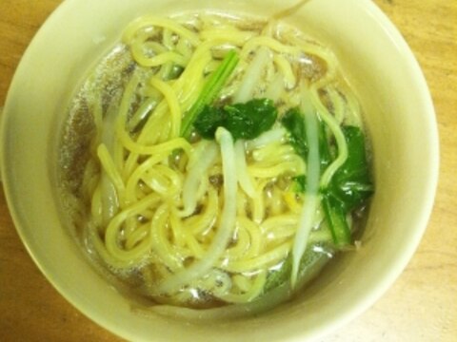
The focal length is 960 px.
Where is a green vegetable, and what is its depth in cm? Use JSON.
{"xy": [343, 179], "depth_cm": 30.9}
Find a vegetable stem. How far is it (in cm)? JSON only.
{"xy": [209, 91], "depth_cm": 31.2}
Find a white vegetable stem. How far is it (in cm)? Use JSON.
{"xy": [309, 187], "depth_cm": 30.7}
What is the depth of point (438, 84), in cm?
34.2
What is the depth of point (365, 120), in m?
0.317
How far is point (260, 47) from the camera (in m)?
0.323
